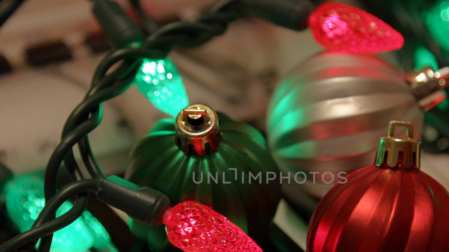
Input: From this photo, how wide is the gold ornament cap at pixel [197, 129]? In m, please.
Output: 0.010
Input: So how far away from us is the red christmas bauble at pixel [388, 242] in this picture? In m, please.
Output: 0.210
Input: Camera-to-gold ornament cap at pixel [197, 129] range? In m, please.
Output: 0.223
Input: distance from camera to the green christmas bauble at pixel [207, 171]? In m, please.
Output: 0.226
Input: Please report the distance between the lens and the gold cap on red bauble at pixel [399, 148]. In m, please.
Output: 0.218
